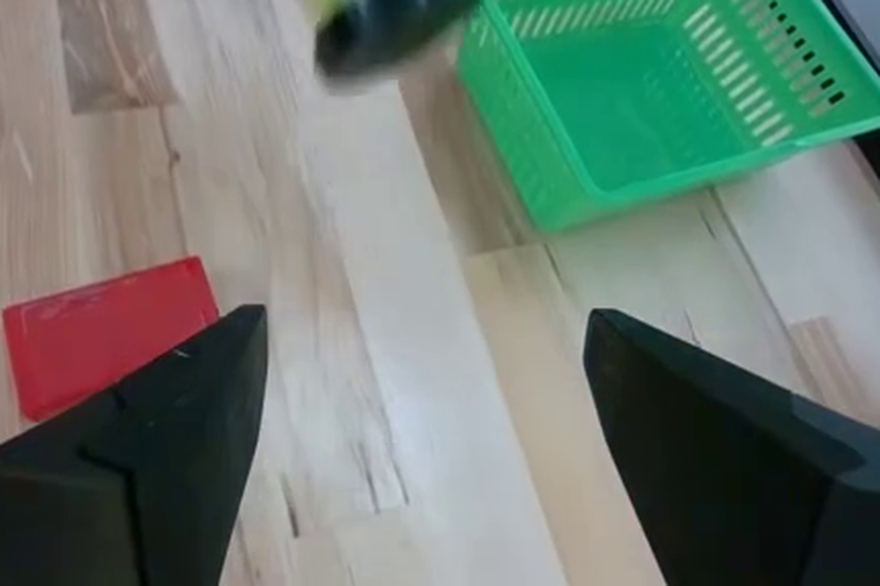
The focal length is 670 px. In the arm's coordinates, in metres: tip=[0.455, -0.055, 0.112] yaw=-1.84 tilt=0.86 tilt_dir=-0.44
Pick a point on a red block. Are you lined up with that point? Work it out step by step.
Red block: at (111, 331)
Spot straight below the gripper: (326, 449)
Gap right in the image ≈ -0.071 m
Gap up in the image ≈ 0.030 m
Image right, in the arm's axes = (cos(yaw), sin(yaw)) = (cos(-1.84), sin(-1.84)) = (-0.266, -0.964)
Image up, in the arm's axes = (-sin(yaw), cos(yaw)) = (0.964, -0.266)
Move = gap right × image right + gap up × image up = -0.071 × (-0.266, -0.964) + 0.030 × (0.964, -0.266) = (0.048, 0.060) m
Goal = tip + move = (0.455, -0.055) + (0.048, 0.060) = (0.503, 0.005) m
Distance to move = √(0.048² + 0.060²) = 0.077 m
Lined up (within 0.02 m)? 0.077 ≥ 0.02, so no
